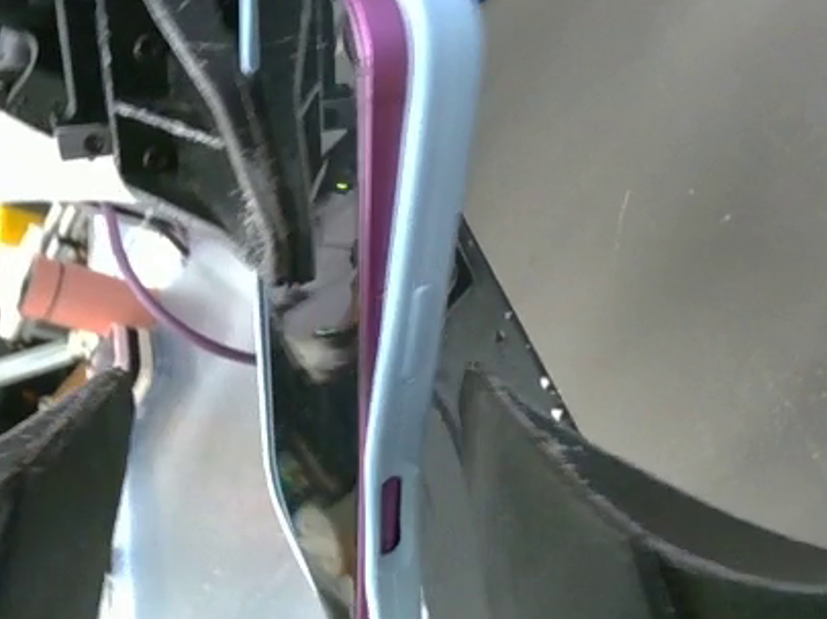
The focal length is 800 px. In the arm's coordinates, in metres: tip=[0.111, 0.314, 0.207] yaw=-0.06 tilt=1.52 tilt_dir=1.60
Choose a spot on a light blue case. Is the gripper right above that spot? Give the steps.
Light blue case: pixel (442, 15)
Spot straight below the gripper: (359, 405)
Error right in the image ~ 0.065 m
Error up in the image ~ 0.027 m
Image right, in the arm's axes = (cos(yaw), sin(yaw)) = (cos(-0.06), sin(-0.06)) = (0.998, -0.060)
Image up, in the arm's axes = (-sin(yaw), cos(yaw)) = (0.060, 0.998)
Move = error right * image right + error up * image up = 0.065 * (0.998, -0.060) + 0.027 * (0.060, 0.998) = (0.066, 0.023) m
New position = tip + move = (0.111, 0.314) + (0.066, 0.023) = (0.177, 0.337) m
Length of the move = sqrt(0.066**2 + 0.023**2) = 0.070 m
Lined up (within 0.02 m)? 0.070 >= 0.02, so no
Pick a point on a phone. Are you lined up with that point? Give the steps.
Phone: pixel (331, 495)
Spot straight below the gripper: (359, 405)
Error right in the image ~ -0.026 m
Error up in the image ~ -0.008 m
Image right, in the arm's axes = (cos(yaw), sin(yaw)) = (cos(-0.06), sin(-0.06)) = (0.998, -0.060)
Image up, in the arm's axes = (-sin(yaw), cos(yaw)) = (0.060, 0.998)
Move = error right * image right + error up * image up = -0.026 * (0.998, -0.060) + (-0.008) * (0.060, 0.998) = (-0.026, -0.006) m
New position = tip + move = (0.111, 0.314) + (-0.026, -0.006) = (0.085, 0.308) m
Length of the move = sqrt((-0.026)**2 + (-0.006)**2) = 0.027 m
Lined up (within 0.02 m)? 0.027 >= 0.02, so no
